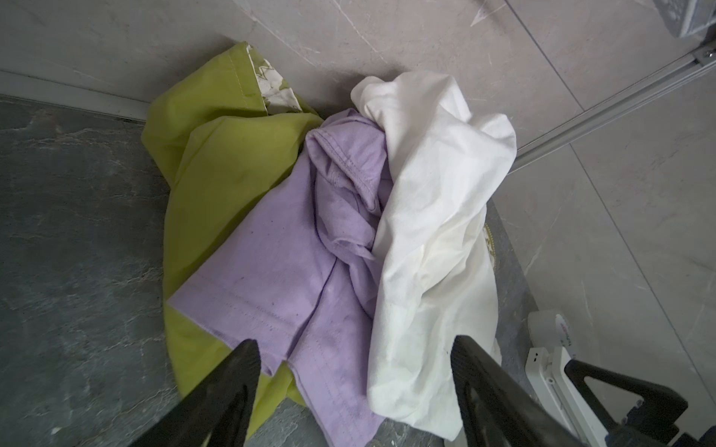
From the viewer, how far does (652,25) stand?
0.323 meters

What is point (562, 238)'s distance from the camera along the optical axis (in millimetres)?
567

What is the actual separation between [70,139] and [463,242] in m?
0.335

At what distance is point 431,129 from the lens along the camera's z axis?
0.664 feet

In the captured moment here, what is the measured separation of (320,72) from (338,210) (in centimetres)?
15.5

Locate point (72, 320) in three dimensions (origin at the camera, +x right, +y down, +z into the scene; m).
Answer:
(-0.172, 0.055, 0.154)

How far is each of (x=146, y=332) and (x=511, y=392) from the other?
21.2 cm

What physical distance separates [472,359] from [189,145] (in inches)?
7.52

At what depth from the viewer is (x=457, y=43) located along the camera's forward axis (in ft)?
0.881

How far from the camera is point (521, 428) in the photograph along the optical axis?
56 mm

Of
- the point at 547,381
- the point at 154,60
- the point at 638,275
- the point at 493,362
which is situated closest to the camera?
the point at 493,362

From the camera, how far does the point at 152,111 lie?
0.572 ft

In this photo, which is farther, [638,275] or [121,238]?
[638,275]

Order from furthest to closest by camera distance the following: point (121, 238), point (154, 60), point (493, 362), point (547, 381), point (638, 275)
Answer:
point (638, 275) → point (547, 381) → point (154, 60) → point (121, 238) → point (493, 362)

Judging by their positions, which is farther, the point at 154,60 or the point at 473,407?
the point at 154,60

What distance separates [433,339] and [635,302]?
529 mm

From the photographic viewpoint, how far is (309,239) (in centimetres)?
19.7

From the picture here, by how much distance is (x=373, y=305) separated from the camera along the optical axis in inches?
8.58

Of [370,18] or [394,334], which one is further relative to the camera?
[370,18]

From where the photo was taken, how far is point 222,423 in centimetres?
7.0

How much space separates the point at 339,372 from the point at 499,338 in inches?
13.94

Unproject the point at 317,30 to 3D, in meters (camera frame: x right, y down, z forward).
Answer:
(-0.037, -0.162, 0.219)

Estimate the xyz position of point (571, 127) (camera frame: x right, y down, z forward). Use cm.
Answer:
(44.8, -18.9, 52.2)
